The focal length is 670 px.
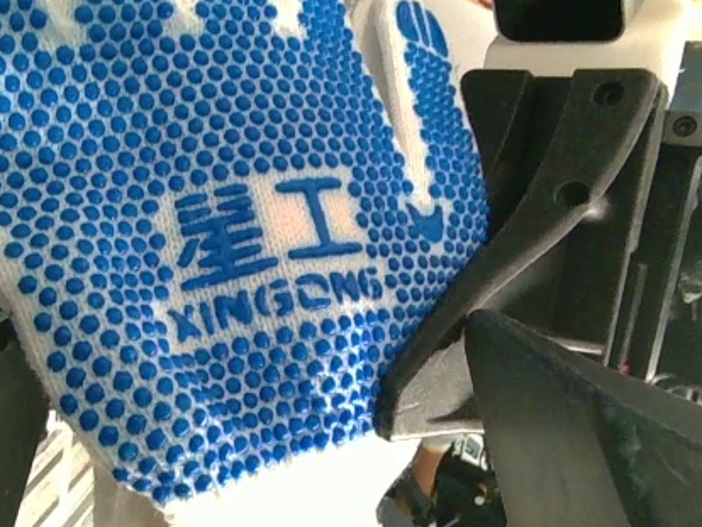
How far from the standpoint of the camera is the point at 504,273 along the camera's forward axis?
0.164 metres

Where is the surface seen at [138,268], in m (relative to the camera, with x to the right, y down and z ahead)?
(-0.035, 0.001, 0.107)

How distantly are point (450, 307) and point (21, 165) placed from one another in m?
0.096

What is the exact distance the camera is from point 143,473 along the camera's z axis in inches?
4.04

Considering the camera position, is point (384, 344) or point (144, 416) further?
point (384, 344)

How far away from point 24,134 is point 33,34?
0.017 meters

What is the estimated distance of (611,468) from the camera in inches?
3.63

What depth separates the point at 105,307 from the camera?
102 millimetres

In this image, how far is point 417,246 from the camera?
15.1cm

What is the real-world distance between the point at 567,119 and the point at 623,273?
1.76 inches

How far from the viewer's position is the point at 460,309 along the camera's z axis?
15.4 centimetres

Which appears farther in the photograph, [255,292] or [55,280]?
[255,292]

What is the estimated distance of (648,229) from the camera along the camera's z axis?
20.6 centimetres

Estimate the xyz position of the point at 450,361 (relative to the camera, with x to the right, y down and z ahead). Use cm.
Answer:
(2.2, 2.2, 15.3)

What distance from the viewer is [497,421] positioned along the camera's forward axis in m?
0.134

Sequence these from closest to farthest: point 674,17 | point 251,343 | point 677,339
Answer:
point 251,343 → point 674,17 → point 677,339

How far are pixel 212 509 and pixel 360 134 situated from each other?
79 mm

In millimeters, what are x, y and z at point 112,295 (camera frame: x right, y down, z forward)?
(-38, 5, 103)

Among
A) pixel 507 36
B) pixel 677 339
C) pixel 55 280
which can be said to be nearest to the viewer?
pixel 55 280

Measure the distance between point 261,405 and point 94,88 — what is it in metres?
0.063

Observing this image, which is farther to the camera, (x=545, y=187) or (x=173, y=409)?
(x=545, y=187)

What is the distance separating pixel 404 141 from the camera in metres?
0.155
